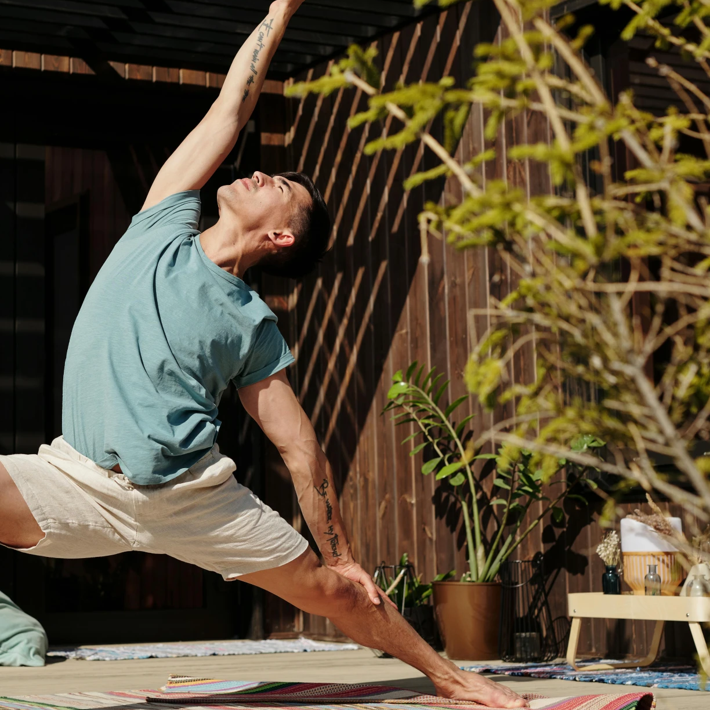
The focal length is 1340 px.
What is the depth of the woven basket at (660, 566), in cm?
444.1
